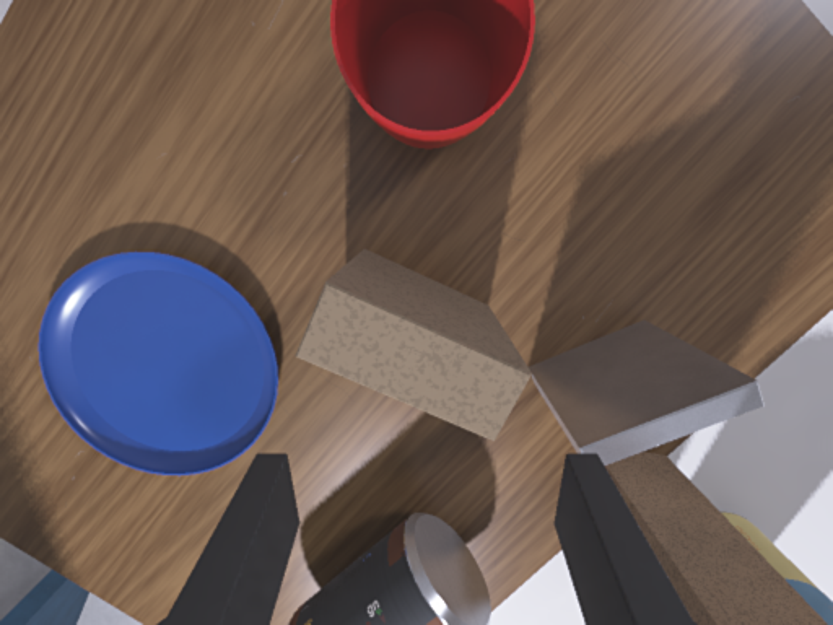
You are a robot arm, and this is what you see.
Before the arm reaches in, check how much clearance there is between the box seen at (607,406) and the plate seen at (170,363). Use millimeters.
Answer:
149
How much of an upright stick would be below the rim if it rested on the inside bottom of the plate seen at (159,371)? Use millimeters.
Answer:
9
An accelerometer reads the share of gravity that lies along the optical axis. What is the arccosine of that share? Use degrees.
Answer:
14
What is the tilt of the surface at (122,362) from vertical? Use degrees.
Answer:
90
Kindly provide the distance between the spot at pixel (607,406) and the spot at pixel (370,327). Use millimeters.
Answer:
118
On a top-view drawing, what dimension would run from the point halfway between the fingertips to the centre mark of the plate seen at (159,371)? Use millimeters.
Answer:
158
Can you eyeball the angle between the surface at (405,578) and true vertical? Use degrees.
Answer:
38
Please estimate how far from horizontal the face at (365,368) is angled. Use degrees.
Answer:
0
